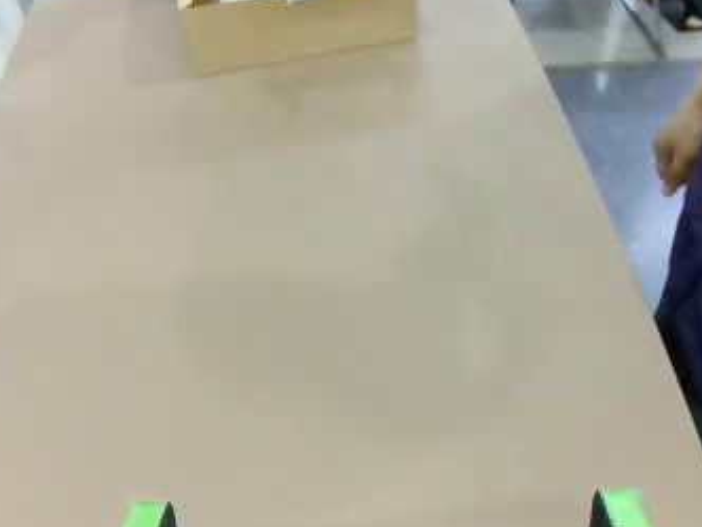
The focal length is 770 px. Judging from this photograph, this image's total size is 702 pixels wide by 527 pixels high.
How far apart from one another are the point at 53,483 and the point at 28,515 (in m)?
0.030

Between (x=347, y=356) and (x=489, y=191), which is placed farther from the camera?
(x=489, y=191)

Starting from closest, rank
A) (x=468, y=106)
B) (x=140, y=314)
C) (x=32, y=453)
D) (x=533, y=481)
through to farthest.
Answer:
(x=533, y=481), (x=32, y=453), (x=140, y=314), (x=468, y=106)

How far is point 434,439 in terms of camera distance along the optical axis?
510mm

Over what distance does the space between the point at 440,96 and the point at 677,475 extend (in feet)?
1.397

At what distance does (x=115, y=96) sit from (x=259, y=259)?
0.294 metres

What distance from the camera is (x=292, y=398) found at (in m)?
0.539

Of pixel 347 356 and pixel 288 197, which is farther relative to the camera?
pixel 288 197

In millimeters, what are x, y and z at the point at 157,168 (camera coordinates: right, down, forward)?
(-181, -90, 704)

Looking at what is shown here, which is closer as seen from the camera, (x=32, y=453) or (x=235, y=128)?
(x=32, y=453)

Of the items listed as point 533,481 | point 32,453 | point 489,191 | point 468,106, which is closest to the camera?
point 533,481

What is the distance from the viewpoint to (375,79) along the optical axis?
30.04 inches

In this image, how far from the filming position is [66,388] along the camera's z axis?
1.830ft

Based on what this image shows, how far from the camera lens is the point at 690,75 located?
85.82 inches

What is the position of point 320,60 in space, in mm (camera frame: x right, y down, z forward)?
(-33, -214, 792)

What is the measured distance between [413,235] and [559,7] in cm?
209.3

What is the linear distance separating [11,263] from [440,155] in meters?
0.397

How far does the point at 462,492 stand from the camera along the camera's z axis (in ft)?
1.589

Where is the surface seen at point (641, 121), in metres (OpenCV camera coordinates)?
(0.819, -0.407, 2.051)

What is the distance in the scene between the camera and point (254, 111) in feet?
2.442

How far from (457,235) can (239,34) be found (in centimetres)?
31.8

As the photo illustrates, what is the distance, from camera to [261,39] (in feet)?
2.513

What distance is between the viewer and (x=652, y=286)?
168.8 cm
